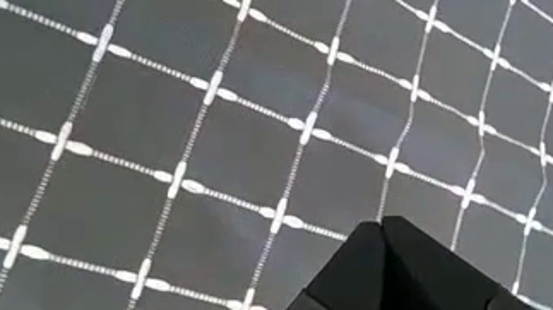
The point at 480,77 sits 8.7 inches from the camera.
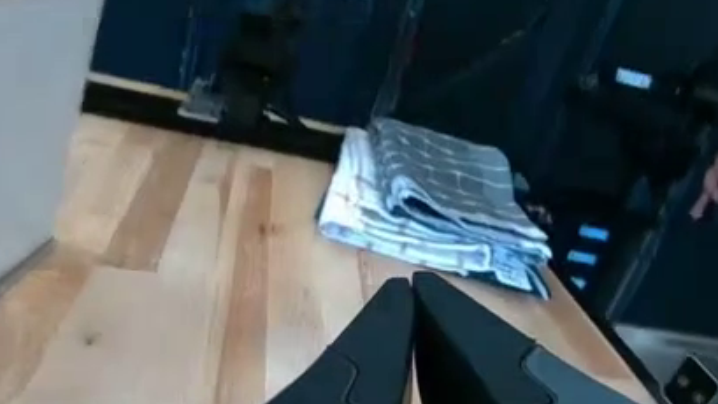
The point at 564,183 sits 35.0 inches from the camera.
